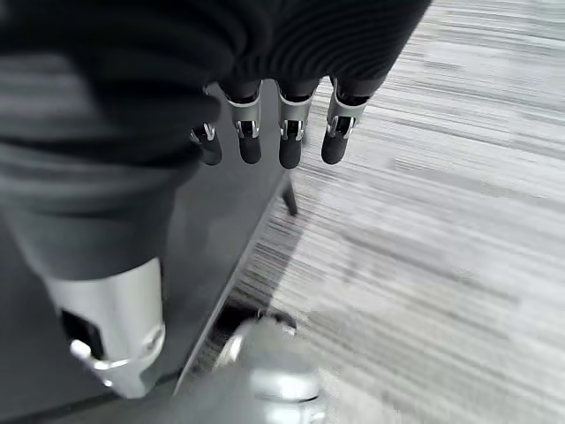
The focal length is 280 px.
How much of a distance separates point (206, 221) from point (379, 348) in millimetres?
420

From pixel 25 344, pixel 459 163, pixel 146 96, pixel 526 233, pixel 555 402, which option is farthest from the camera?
pixel 459 163

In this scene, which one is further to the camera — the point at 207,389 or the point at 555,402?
the point at 555,402

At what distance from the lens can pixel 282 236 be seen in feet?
2.091

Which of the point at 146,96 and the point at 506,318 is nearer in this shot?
the point at 146,96

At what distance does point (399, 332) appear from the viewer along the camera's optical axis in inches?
20.20

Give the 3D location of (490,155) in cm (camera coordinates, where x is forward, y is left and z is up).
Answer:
(59.7, -47.4, 15.1)

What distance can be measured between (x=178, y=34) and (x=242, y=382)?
210 millimetres

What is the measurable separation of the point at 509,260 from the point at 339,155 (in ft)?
1.803

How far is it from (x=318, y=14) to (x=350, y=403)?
0.577 meters

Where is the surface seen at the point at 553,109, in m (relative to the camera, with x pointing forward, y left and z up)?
(0.593, -0.616, 0.251)

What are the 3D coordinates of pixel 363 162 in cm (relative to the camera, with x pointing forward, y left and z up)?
(66.1, -22.3, 15.1)

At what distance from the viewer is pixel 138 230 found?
0.069 m

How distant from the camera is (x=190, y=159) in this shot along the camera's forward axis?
71 millimetres

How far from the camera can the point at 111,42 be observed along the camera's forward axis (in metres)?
0.046

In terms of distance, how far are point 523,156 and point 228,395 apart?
72.7cm

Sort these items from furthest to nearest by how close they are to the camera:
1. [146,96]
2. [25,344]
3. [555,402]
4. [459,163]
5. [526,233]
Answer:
[459,163], [526,233], [555,402], [25,344], [146,96]

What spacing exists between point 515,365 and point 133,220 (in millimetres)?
636

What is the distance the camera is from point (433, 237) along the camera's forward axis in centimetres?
56.2

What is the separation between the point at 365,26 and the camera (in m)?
0.064

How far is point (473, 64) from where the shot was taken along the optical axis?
681 millimetres

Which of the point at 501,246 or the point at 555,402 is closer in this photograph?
the point at 555,402

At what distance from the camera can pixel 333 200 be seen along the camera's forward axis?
642 mm
